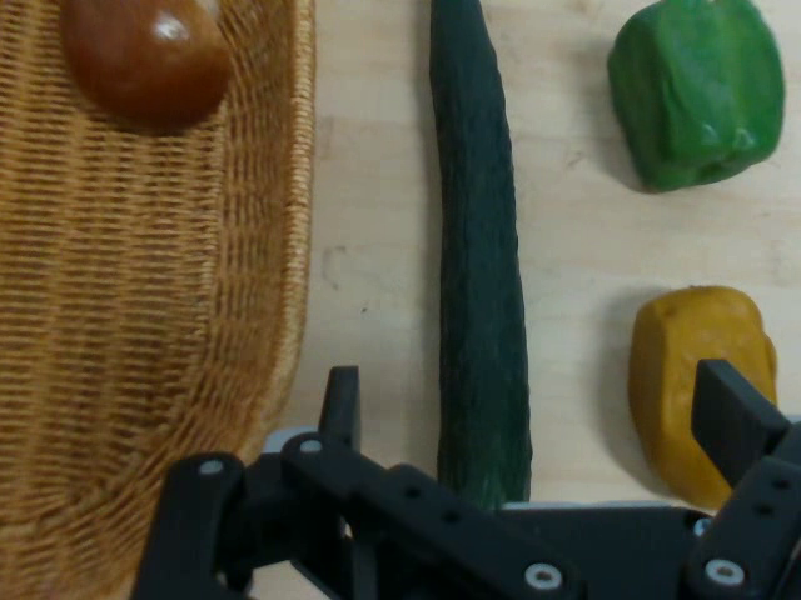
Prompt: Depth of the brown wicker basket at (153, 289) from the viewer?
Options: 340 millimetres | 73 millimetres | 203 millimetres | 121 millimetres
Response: 340 millimetres

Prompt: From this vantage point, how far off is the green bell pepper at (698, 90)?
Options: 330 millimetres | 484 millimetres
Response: 330 millimetres

